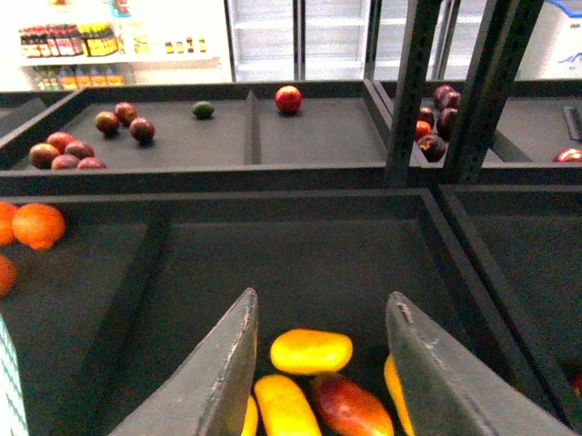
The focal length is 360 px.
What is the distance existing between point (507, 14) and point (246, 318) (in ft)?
2.505

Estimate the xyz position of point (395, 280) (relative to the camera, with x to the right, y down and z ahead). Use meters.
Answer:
(0.203, 0.113, 0.708)

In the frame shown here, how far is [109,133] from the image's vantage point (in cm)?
132.3

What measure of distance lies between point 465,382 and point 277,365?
505mm

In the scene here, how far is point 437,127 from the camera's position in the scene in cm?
117.9

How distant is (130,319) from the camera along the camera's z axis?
63.7cm

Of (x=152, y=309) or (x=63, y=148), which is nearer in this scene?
(x=152, y=309)

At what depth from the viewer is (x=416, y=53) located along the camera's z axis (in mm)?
675

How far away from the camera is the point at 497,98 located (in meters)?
0.709

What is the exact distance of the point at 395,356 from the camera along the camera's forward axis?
93mm

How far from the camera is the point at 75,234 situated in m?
0.840

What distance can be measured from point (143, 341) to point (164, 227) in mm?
300

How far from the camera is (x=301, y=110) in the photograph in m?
1.438

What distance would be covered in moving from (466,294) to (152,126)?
44.02 inches

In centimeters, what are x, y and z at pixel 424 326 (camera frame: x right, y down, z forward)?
(3.0, 2.4, 8.2)

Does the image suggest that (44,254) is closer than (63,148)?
Yes

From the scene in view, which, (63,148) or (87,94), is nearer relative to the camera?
(63,148)
